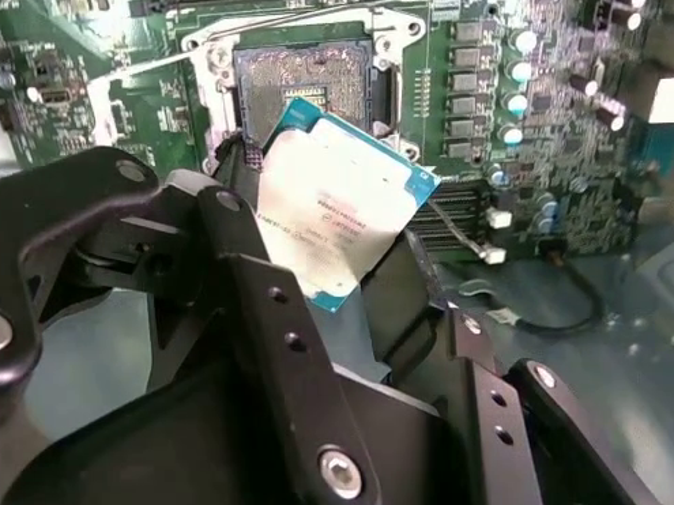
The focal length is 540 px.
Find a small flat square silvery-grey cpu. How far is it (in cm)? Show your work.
Pixel: (339, 213)
Opposite edges: (260, 165), (390, 248)
Apparent size = √((390 - 260)² + (248 - 165)²) = 154 px
Physical size ≈ 4.5 cm
Distance from the camera = focal length × physical size / apparent size = 540 × 4.5 / 154 = 15.8 cm
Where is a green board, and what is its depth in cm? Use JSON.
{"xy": [503, 8], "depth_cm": 22.1}
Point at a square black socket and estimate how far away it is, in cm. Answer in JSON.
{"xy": [305, 78], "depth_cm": 23.6}
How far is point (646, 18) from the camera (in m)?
0.219
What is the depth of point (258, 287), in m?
0.088
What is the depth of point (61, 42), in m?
0.235
